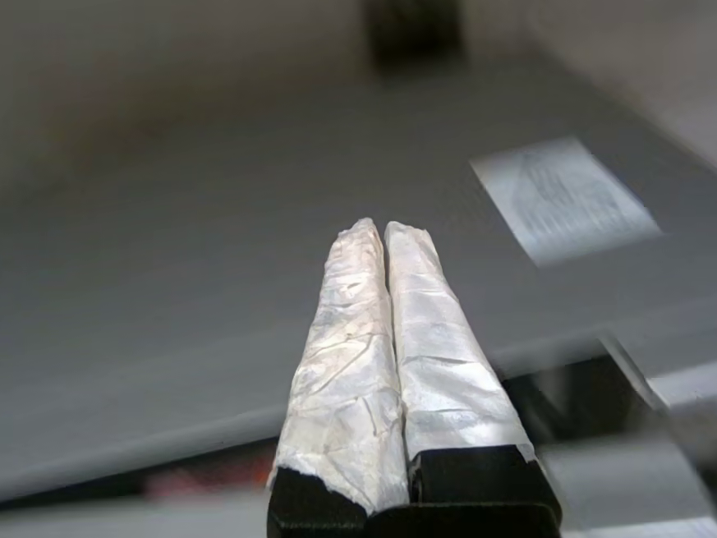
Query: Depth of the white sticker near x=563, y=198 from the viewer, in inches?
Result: About 11.2 in from the camera.
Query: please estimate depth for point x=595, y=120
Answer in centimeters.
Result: Approximately 34.3 cm.
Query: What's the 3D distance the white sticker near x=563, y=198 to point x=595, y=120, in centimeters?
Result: Estimated: 9.1 cm.
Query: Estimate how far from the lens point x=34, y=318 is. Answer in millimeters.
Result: 294 mm from the camera.
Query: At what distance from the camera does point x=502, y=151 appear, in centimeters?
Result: Somewhere near 33.5 cm.
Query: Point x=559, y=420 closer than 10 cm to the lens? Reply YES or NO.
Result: NO.
